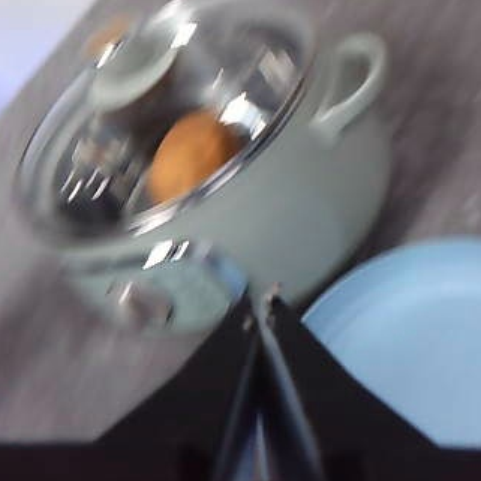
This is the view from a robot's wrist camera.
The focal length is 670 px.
Input: how long the lid at x=174, y=102 in real life
Measure in centimetres. No need to be exact. Format: JSON
Output: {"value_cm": 23}
Input: Along the viewing direction, how far away is the lid at x=174, y=102? Measure in centimetres. No need to be exact. Format: JSON
Output: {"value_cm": 54}
